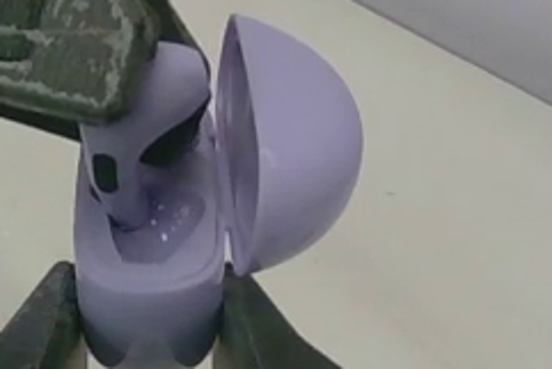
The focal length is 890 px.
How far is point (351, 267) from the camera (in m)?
0.503
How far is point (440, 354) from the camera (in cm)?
44.9
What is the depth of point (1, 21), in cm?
9.9
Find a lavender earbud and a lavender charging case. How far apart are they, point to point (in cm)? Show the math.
Lavender earbud: pixel (154, 131), depth: about 10.7 cm
Lavender charging case: pixel (262, 184), depth: about 10.6 cm
Offset across the image: about 1.4 cm
Depth offset = 10.7 - 10.6 = 0.1 cm
Straight-line distance = sqrt(offset across the image^2 + depth offset^2) = sqrt(1.4^2 + 0.1^2) = 1.4 cm
